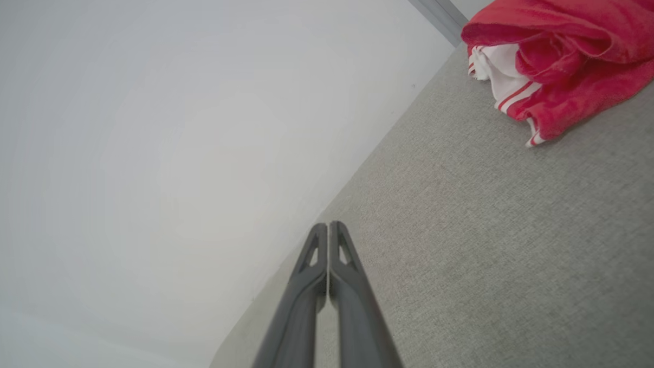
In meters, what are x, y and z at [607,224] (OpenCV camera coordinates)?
(0.147, 0.021, 0.136)

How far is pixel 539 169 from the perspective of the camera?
179 mm

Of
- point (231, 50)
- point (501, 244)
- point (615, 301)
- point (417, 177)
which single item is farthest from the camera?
point (231, 50)

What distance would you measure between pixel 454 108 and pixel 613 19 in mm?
147

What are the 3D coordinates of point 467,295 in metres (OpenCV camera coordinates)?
(0.095, 0.075, 0.180)

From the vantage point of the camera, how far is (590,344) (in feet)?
0.401

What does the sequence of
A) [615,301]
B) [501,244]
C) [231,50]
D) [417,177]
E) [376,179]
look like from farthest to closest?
[231,50], [376,179], [417,177], [501,244], [615,301]

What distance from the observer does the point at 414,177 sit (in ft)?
0.947

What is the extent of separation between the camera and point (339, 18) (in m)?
0.510

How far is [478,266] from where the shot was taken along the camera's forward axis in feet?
0.599

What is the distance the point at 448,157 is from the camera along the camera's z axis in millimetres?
260

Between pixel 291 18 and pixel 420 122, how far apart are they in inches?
13.23

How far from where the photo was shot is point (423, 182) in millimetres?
273

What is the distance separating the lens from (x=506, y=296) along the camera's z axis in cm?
16.1

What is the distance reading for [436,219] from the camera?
233 mm

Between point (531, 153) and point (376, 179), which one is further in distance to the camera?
point (376, 179)

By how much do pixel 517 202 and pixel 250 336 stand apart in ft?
1.534

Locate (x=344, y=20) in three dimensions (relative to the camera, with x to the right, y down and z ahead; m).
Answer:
(0.036, -0.318, 0.512)

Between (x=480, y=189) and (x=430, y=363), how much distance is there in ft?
0.433

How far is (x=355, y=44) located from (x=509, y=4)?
364 millimetres

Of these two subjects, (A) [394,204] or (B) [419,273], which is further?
(A) [394,204]

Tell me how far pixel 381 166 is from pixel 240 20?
380mm

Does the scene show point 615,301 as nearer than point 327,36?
Yes
